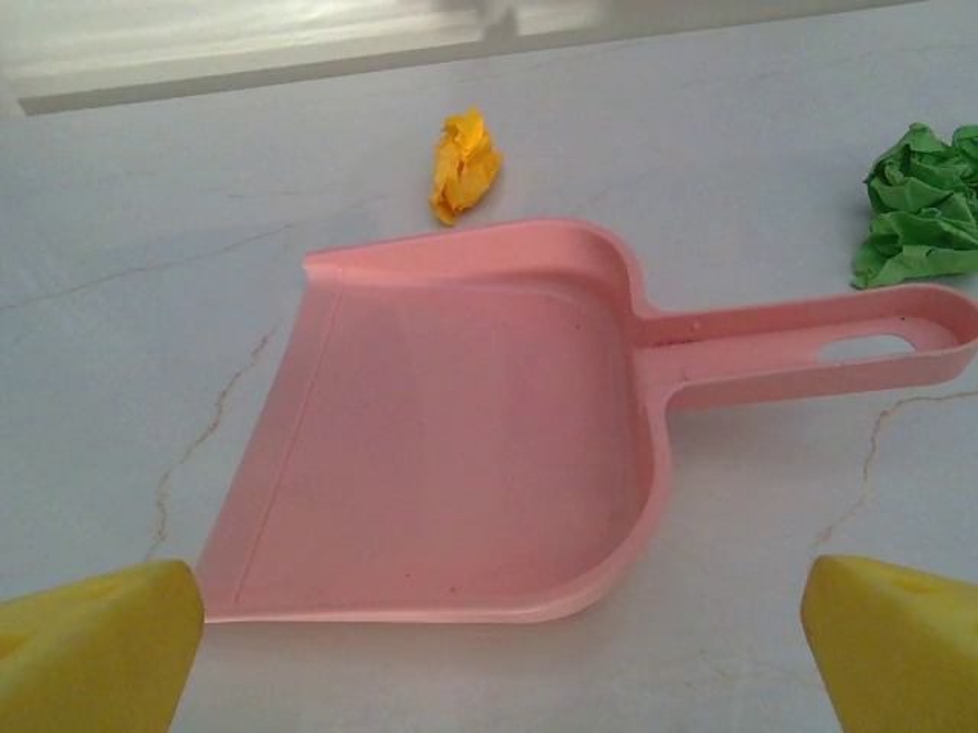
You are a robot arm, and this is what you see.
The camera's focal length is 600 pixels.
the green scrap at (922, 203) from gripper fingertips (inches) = 8.5
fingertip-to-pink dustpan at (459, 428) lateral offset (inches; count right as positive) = -0.5
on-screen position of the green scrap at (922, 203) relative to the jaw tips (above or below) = above
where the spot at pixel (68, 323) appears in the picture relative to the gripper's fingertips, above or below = above
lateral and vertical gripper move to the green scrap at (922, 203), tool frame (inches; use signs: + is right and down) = (6.0, -1.3)
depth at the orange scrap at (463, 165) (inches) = 10.4
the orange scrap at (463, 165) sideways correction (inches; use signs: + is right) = -0.6
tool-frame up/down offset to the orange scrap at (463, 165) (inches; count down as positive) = -1.5
